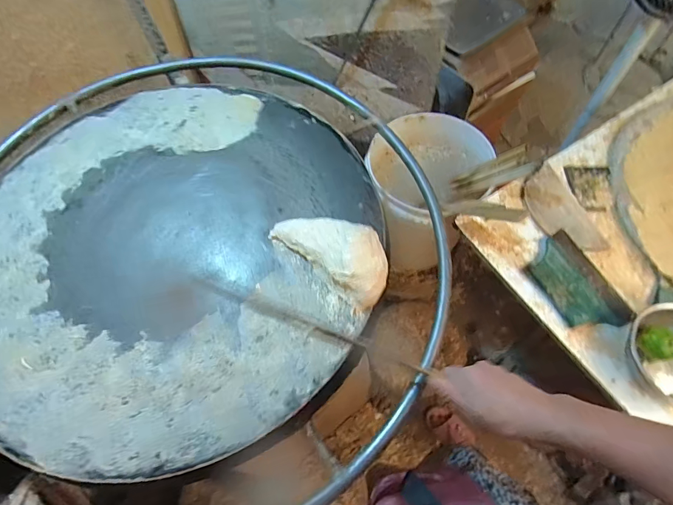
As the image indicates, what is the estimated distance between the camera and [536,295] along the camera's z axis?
693mm

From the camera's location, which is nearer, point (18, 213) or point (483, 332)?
point (18, 213)

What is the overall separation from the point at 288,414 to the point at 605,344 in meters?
0.555

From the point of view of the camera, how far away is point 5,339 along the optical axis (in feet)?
1.664

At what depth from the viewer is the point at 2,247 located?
579 mm

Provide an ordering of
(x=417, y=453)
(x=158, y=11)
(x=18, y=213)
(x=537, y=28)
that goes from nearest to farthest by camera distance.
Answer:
(x=18, y=213)
(x=158, y=11)
(x=417, y=453)
(x=537, y=28)

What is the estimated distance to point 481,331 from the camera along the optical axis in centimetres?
137.6

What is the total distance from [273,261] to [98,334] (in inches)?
9.73

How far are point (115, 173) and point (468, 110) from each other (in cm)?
101.0

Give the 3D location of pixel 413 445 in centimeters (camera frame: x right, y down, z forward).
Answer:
(23.7, 59.5, 118.6)

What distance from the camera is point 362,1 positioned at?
802 millimetres

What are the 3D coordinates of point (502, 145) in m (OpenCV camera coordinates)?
(0.718, -0.465, 1.668)

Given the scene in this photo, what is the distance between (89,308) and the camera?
52.6cm

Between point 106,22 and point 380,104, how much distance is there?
630 millimetres

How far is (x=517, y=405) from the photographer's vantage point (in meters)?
0.394

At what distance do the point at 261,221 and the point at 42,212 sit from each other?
1.133ft

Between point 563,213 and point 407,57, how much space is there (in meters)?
0.491

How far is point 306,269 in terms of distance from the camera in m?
0.544

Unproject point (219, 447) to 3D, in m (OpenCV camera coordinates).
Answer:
(-0.136, 0.226, 0.446)

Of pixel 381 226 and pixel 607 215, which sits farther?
pixel 607 215

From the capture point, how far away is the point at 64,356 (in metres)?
0.498

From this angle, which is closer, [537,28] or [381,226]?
[381,226]

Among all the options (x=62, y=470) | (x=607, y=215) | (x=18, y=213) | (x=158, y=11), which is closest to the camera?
(x=62, y=470)
